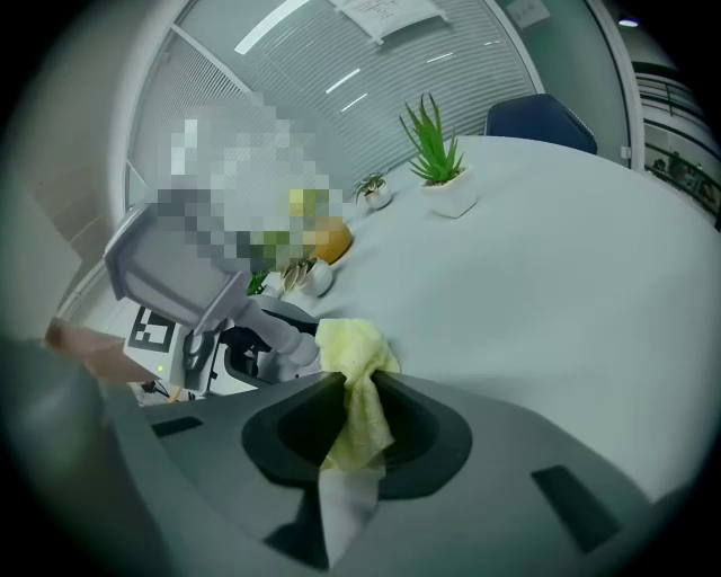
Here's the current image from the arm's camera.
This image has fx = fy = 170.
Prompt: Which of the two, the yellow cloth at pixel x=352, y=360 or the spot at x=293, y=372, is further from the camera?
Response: My answer is the spot at x=293, y=372.

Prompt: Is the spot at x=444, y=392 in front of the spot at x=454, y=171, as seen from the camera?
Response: yes

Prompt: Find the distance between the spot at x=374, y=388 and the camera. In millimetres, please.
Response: Depth: 97 mm.

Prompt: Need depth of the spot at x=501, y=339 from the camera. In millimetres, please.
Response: 82 mm, roughly.

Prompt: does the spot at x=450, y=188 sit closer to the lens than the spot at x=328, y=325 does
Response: no

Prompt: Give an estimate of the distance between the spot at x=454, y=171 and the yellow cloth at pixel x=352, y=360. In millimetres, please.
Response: Just about 209 mm.

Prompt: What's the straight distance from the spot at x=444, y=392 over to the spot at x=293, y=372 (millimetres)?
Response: Just about 165 mm.

